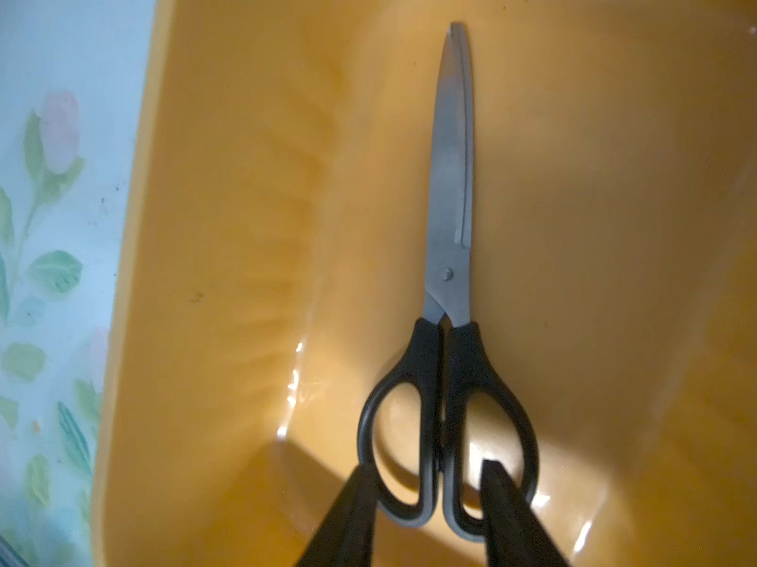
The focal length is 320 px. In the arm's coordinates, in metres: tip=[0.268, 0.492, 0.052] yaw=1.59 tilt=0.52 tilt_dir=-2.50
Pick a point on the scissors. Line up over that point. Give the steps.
Scissors: pixel (473, 376)
Spot straight below the gripper: (440, 442)
Gap right in the image ≈ 0.011 m
Gap up in the image ≈ 0.023 m
Image right, in the arm's axes = (cos(yaw), sin(yaw)) = (cos(1.59), sin(1.59)) = (-0.019, 1.000)
Image up, in the arm's axes = (-sin(yaw), cos(yaw)) = (-1.000, -0.019)
Move = gap right × image right + gap up × image up = 0.011 × (-0.019, 1.000) + 0.023 × (-1.000, -0.019) = (-0.023, 0.011) m
New position = tip + move = (0.268, 0.492) + (-0.023, 0.011) = (0.245, 0.503) m
Length of the move = √((-0.023)² + 0.011²) = 0.025 m
Lined up to begin with (within 0.02 m)? 0.025 ≥ 0.02, so no
